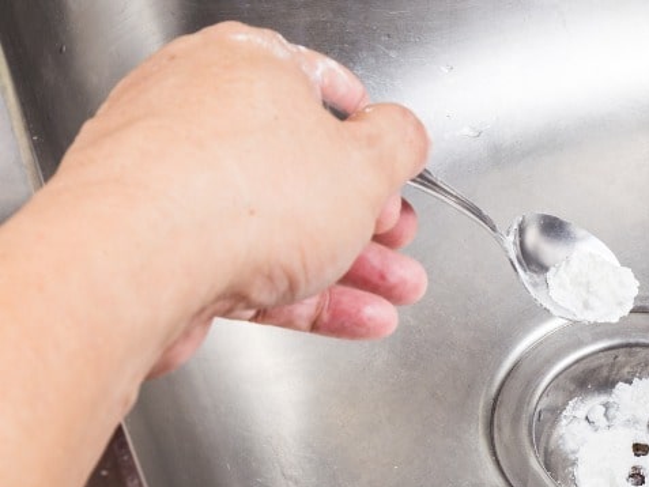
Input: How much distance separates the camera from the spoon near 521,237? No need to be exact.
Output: Maybe 59 cm.
